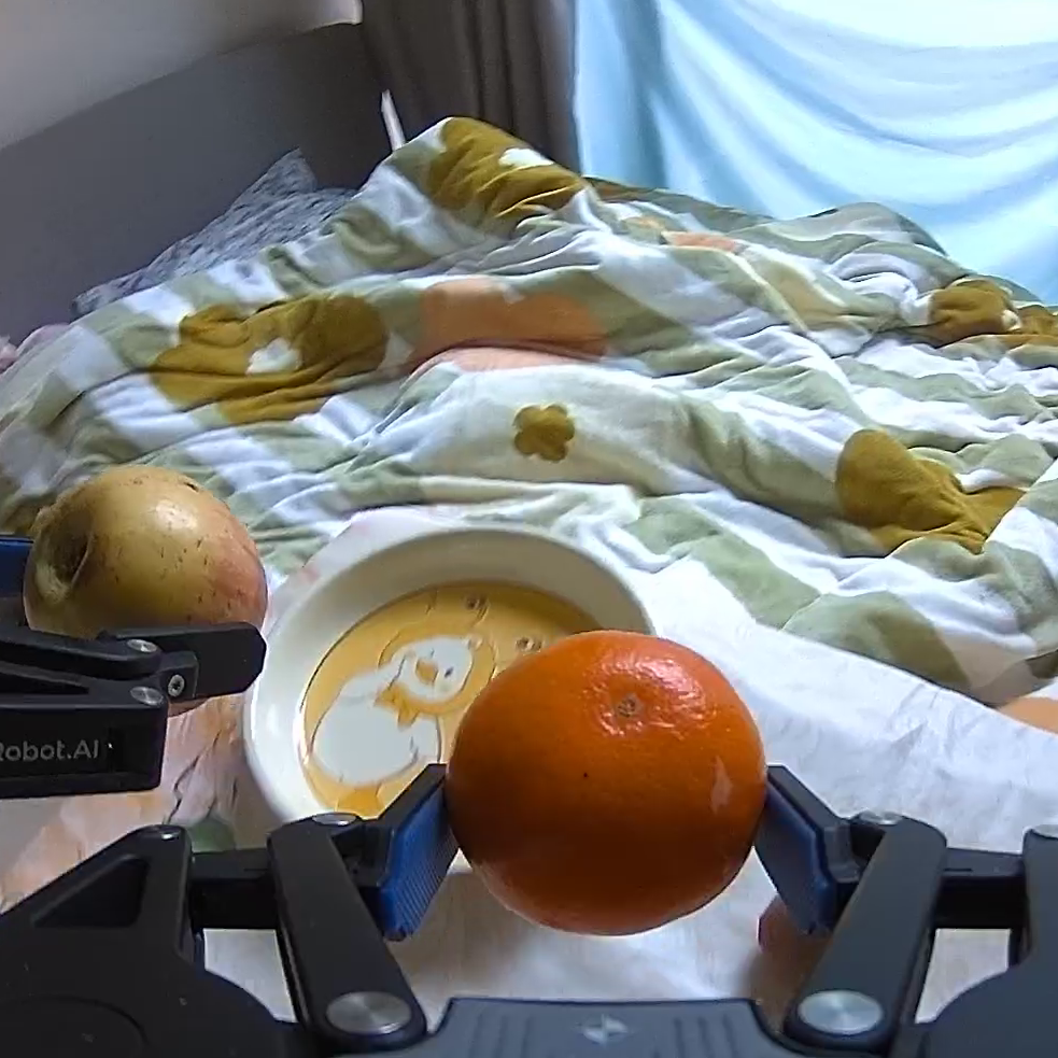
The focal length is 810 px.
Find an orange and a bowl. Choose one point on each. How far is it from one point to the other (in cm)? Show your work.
Orange: pixel (606, 772), depth ≈ 11.0 cm
Bowl: pixel (397, 733), depth ≈ 36.4 cm
Gap across the image ≈ 10.4 cm
Depth gap = 36.4 − 11.0 = 25.4 cm
Distance = √(gap across the image² + depth gap²) = √(10.4² + 25.4²) = 27.4 cm
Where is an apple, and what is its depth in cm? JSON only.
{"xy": [135, 548], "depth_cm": 17.1}
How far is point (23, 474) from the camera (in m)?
0.820
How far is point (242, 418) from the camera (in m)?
0.901
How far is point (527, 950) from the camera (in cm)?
29.4
